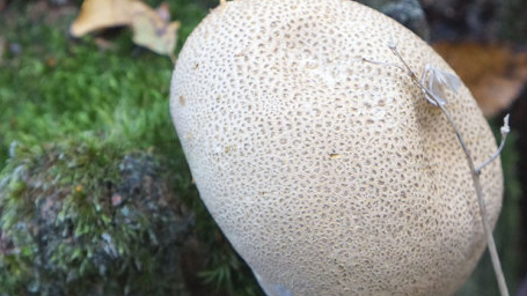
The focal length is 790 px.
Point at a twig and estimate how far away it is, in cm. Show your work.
Pixel: (499, 147)
Edges: (480, 174), (509, 115)
Apparent span = sqrt((509 - 480)^2 + (174 - 115)^2) = 66 px
Physical span: about 1.2 cm
Depth = focal length * physical span / apparent span = 790 * 1.2 / 66 = 14.4 cm
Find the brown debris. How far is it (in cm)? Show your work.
Pixel: (489, 72)
Edges: (433, 45), (522, 87)
Apparent span = sqrt((522 - 433)^2 + (87 - 45)^2) = 98 px
Physical span: about 2.7 cm
Depth = focal length * physical span / apparent span = 790 * 2.7 / 98 = 21.8 cm
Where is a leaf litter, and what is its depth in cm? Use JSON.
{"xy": [127, 14], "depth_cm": 20.7}
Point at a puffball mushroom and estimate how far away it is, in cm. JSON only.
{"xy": [332, 158], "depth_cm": 14.6}
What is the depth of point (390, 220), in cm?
14.8
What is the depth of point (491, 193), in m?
0.165
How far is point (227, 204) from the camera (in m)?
0.150
